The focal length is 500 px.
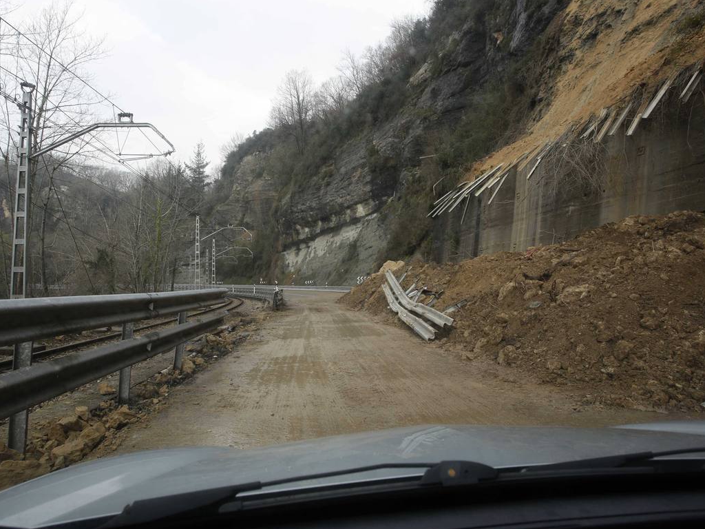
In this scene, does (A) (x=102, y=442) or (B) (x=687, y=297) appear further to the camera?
(B) (x=687, y=297)

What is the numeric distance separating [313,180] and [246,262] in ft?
80.3

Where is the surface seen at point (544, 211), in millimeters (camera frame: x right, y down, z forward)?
(5383, -1501, 14525)

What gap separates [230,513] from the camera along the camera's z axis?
1.62 metres

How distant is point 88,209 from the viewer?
34.6 meters

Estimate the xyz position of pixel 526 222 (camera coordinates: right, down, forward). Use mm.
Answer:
(5248, -1286, 15643)

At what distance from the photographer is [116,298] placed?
170 inches

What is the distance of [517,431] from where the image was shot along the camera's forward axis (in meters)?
2.85

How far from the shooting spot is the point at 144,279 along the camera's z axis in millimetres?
31241

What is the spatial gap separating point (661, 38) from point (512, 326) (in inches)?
415

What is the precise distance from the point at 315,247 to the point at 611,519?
54.0 metres

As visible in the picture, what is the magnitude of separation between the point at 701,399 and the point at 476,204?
49.3ft

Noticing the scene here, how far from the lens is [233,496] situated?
5.44 ft

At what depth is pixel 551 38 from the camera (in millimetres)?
21092

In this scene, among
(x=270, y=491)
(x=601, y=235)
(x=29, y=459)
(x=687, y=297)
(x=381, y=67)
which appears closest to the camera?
(x=270, y=491)

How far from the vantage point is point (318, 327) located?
535 inches

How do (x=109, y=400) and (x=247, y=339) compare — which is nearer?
(x=109, y=400)

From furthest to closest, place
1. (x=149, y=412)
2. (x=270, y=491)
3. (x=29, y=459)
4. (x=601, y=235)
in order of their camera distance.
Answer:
1. (x=601, y=235)
2. (x=149, y=412)
3. (x=29, y=459)
4. (x=270, y=491)

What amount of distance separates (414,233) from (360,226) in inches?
692

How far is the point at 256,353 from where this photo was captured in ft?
30.3

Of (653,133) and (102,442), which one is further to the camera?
(653,133)

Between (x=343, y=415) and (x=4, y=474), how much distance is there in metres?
2.89

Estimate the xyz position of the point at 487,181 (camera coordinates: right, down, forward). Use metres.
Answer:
(5.01, -3.11, 19.22)
